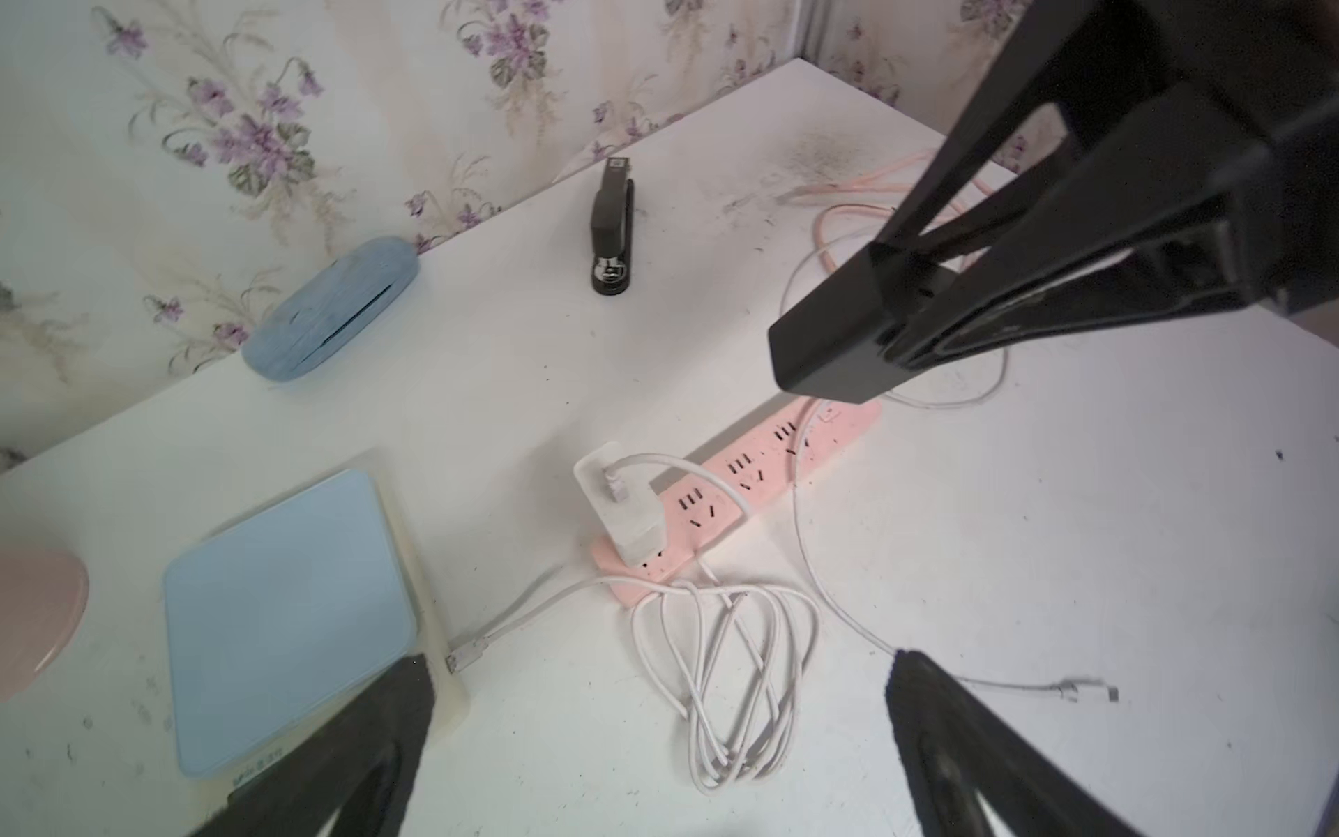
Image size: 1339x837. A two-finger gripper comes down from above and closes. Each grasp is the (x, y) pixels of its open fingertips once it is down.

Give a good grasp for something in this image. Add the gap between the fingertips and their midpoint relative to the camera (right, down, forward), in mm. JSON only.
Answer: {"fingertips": [[575, 230], [646, 208]], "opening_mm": 73, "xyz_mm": [-48, -173, 450]}

